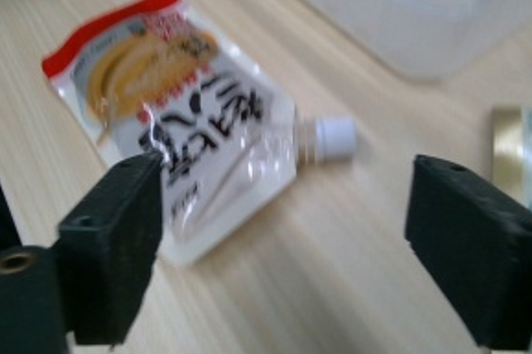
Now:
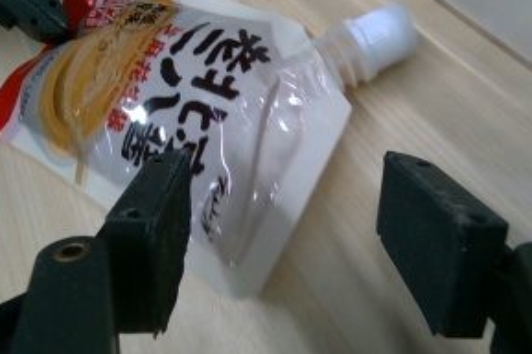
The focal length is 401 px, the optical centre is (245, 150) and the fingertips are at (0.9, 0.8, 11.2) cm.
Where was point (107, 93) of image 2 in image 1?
[145, 93]
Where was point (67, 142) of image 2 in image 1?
[101, 112]
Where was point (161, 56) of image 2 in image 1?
[192, 85]
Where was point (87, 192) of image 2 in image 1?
[102, 155]
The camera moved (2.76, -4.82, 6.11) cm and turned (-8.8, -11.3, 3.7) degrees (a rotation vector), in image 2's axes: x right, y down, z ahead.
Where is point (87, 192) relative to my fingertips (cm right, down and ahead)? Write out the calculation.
In image 1: (102, 155)
Lens distortion: small
Corrected for the turn = (102, 155) rotated by (8.8, 11.3, -3.7) degrees = (184, 101)
Shift in x = 184 - 87 = 97 px
Pixels from centre = 184 - 245 = -61 px
Depth = (focal length * move right - pixels from centre * move ahead) / shift = (401 * 2.76 - (-61) * 6.11) / 97 = (1106.76 - (-372.71)) / 97 = 1479.47 / 97 = 15.3 cm
Right of the camera = (x - centre x) * depth / focal length = (87 - 245) * 15.3 / 401 = -6.0 cm
Down from the camera = (y - centre y) * depth / focal length = (192 - 150) * 15.3 / 401 = 1.6 cm
From the fingertips = (right, down, depth) - fingertips = (-6.0, 1.6, 15.3) - (0.9, 0.8, 11.2) = (-6.9, 0.8, 4.1) cm
Between the fingers? no
